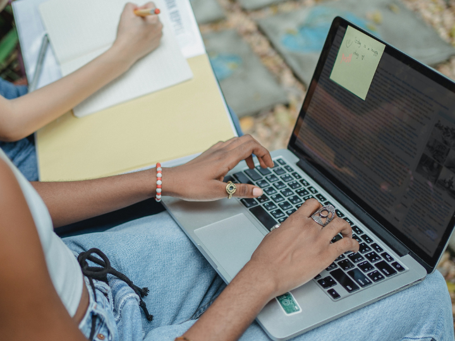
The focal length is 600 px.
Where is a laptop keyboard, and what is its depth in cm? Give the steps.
Location: (289, 201)
Edges: (246, 170), (378, 282)
Span in pixels = √((378 − 246)² + (282 − 170)²) = 173 px
Real span ≈ 19.8 cm
Distance from the camera = focal length × real span / span in pixels = 600 × 19.8 / 173 = 68.7 cm
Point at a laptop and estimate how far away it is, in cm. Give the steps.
Location: (349, 171)
Edges: (258, 323), (423, 65)
Span in pixels = √((423 − 258)² + (323 − 65)²) = 306 px
Real span ≈ 34.1 cm
Distance from the camera = focal length × real span / span in pixels = 600 × 34.1 / 306 = 66.9 cm
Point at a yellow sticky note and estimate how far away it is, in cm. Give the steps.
Location: (357, 62)
Edges: (351, 91), (362, 33)
Span in pixels = √((362 − 351)² + (91 − 33)²) = 59 px
Real span ≈ 6.7 cm
Distance from the camera = focal length × real span / span in pixels = 600 × 6.7 / 59 = 68.1 cm
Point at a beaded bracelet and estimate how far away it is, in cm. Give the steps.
Location: (158, 182)
Edges: (158, 162), (158, 202)
Span in pixels = 202 − 162 = 40 px
Real span ≈ 4.8 cm
Distance from the camera = focal length × real span / span in pixels = 600 × 4.8 / 40 = 72.0 cm
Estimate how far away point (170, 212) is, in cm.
72.5
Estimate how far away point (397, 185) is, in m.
0.67
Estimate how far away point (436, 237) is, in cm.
63.2
